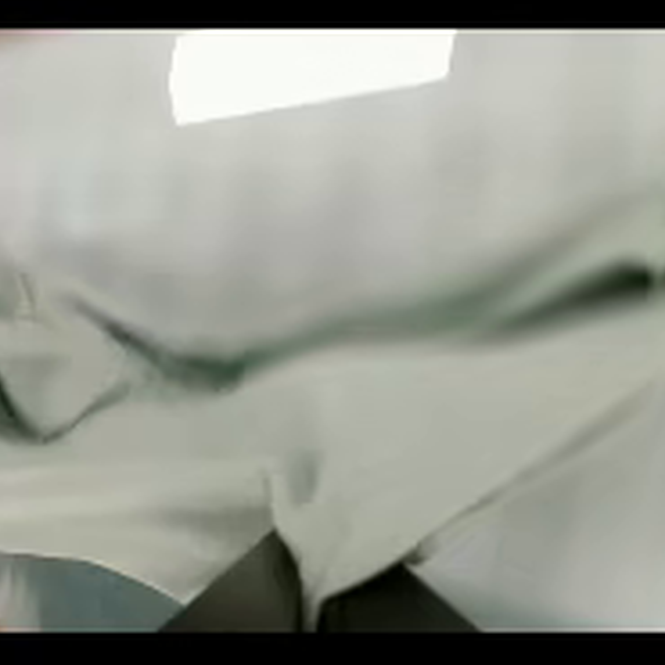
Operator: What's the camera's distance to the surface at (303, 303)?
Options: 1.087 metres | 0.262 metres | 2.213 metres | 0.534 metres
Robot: 0.534 metres
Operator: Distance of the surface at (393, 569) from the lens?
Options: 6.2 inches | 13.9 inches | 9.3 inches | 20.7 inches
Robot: 6.2 inches
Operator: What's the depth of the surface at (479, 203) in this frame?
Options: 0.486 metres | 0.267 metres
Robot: 0.486 metres
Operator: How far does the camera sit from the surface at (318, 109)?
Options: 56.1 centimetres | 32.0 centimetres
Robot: 56.1 centimetres
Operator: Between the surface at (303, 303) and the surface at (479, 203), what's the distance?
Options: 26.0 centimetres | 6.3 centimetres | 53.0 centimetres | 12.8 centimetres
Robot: 12.8 centimetres
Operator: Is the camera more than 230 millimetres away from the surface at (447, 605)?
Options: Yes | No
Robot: No
